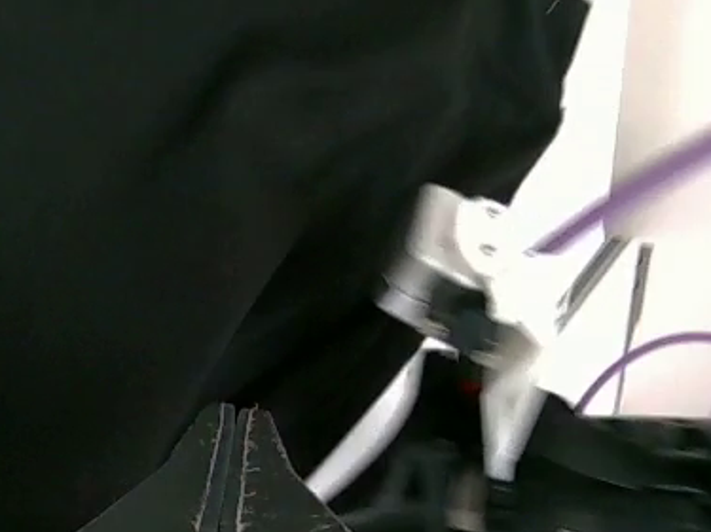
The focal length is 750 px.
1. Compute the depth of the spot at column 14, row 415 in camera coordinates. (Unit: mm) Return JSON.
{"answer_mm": 193}
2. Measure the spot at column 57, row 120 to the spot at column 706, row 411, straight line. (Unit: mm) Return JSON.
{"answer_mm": 736}
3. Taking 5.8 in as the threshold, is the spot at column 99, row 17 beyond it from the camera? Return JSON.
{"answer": true}
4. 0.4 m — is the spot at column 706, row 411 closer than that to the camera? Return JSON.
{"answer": false}
